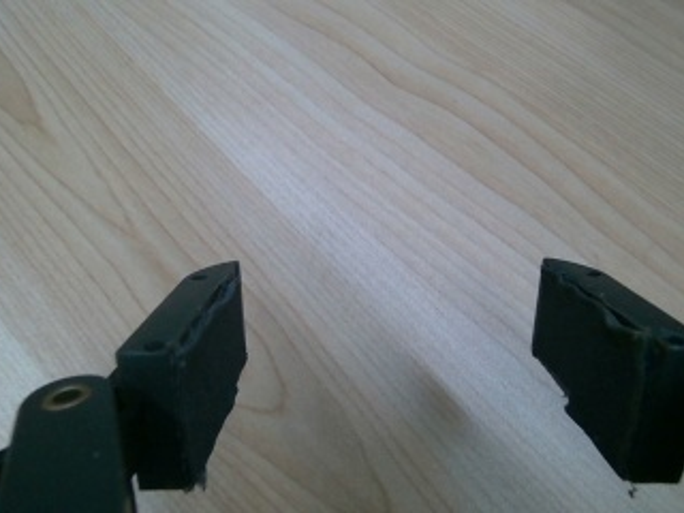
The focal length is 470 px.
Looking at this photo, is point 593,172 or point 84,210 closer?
point 84,210

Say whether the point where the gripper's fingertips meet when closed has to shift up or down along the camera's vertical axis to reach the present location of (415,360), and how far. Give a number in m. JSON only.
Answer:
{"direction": "down", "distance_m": 0.022}

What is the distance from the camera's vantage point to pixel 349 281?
13.8 centimetres

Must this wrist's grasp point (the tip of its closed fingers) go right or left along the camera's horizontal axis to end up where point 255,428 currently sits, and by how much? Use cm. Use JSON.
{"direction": "left", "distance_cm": 3.3}

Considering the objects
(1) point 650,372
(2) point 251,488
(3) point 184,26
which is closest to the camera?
(1) point 650,372

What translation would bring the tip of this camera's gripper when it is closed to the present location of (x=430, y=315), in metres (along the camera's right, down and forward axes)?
(0.015, 0.011, 0.023)

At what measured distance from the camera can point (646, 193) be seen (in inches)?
6.48

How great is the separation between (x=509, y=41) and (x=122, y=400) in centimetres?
20.0

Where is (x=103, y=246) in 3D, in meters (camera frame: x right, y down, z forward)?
(-0.068, -0.003, 0.134)

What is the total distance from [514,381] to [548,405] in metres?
0.011

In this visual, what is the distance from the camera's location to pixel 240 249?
0.139 meters

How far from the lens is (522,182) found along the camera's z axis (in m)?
0.161

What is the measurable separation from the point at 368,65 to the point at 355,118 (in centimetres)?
2.8

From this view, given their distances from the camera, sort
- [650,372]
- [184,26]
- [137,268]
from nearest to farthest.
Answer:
[650,372] < [137,268] < [184,26]

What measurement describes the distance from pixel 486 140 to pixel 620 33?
102mm

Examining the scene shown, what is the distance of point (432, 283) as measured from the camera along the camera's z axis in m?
0.140

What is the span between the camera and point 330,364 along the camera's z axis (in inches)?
4.95

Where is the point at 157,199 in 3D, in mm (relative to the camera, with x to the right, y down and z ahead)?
(-57, -17, 143)

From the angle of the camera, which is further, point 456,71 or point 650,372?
point 456,71

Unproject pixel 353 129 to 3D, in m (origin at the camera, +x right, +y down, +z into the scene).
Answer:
(0.004, -0.045, 0.164)

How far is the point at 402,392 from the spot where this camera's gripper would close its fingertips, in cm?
3.3

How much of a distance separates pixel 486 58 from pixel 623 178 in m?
0.072

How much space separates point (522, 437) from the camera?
12.2 cm

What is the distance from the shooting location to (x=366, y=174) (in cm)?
15.6

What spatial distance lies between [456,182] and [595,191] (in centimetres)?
5.1

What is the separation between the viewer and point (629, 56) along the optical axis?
0.199 m

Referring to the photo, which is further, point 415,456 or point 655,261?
point 655,261
